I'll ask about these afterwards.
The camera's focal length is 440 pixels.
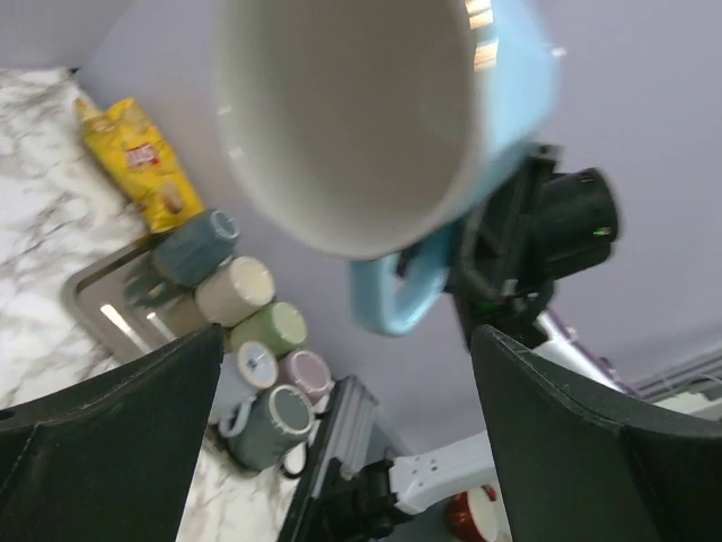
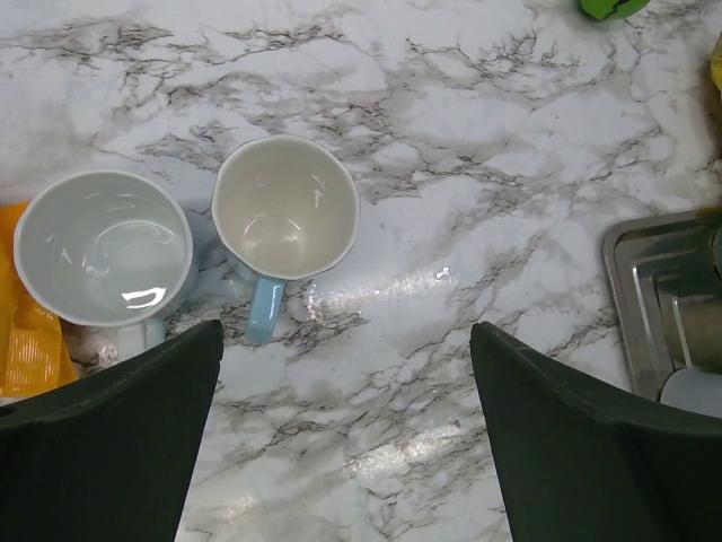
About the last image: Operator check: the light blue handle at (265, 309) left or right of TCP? Left.
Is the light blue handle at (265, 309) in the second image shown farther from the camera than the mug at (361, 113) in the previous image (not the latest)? Yes.
